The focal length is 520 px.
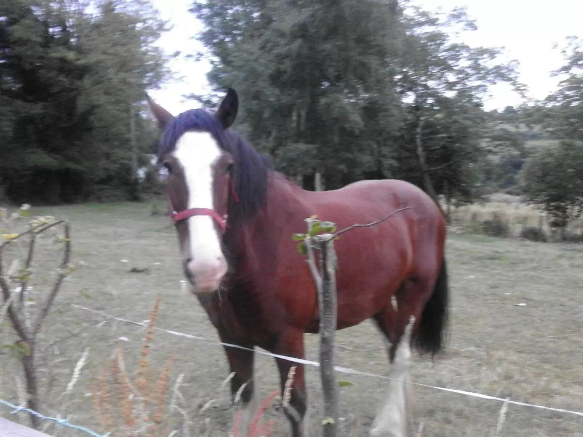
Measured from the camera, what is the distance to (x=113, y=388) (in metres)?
3.39

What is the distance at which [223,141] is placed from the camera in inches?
86.7

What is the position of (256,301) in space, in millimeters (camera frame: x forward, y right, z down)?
(2426, -165, 389)

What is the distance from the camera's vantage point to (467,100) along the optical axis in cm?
1792

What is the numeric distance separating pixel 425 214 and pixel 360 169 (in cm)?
1289

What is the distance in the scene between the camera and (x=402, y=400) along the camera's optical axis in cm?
316

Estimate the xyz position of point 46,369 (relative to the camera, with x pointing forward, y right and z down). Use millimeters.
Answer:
(2693, -1278, 791)

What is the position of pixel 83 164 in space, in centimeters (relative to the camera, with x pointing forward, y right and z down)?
(2306, -927, -239)

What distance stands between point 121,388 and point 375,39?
14.7 m

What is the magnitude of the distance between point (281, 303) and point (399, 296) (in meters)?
1.43

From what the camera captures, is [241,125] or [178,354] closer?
[178,354]

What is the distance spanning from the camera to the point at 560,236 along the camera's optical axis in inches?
541

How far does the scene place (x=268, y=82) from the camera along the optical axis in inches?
590

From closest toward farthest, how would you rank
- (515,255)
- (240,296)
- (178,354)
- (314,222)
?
(314,222), (240,296), (178,354), (515,255)

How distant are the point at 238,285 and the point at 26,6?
69.1ft

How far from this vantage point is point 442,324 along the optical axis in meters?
3.99

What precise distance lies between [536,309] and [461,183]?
13.7 meters

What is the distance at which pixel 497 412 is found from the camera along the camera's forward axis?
338 cm

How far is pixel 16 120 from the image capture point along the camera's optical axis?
20441 millimetres

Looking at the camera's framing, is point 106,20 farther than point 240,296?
Yes

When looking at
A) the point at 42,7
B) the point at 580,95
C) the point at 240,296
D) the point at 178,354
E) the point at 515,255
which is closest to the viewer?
the point at 240,296

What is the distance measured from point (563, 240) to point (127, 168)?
67.5 feet
